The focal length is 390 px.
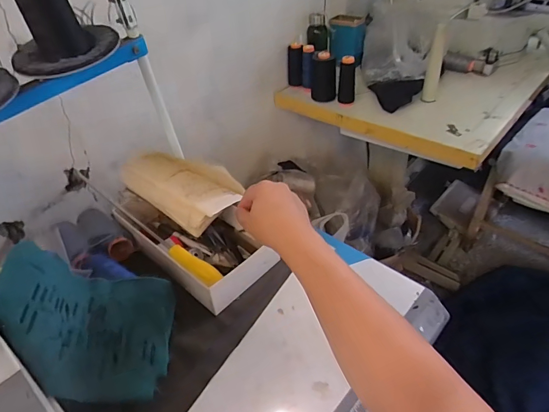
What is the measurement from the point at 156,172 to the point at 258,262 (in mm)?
227

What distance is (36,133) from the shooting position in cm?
64.3

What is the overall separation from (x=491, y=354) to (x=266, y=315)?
41.72 inches

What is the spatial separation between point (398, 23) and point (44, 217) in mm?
1069

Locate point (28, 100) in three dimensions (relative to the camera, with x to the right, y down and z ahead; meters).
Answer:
(-0.295, -0.127, 0.467)

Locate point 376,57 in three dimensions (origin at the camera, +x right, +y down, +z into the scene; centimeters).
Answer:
(26.3, -38.2, 99.9)

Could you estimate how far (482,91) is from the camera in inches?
37.59

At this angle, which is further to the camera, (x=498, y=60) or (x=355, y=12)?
(x=355, y=12)

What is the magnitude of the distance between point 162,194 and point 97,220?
0.114 meters

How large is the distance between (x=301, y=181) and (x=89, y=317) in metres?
0.706

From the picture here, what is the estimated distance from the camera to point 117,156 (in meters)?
0.773

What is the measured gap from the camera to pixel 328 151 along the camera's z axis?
1.394m

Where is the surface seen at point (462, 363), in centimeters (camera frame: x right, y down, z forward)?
(60.3, 50.4, 124.7)

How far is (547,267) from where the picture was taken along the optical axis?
1.366 meters

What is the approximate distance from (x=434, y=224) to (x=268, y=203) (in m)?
1.304

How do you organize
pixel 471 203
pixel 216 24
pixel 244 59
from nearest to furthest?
pixel 216 24 → pixel 244 59 → pixel 471 203

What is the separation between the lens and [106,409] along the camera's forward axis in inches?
16.38

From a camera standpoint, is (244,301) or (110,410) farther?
(244,301)

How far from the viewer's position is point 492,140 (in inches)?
31.86

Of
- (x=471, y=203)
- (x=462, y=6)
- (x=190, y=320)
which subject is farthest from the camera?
(x=471, y=203)

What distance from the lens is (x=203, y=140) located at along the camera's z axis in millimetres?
907

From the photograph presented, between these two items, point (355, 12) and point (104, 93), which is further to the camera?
point (355, 12)

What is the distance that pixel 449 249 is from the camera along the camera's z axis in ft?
4.920
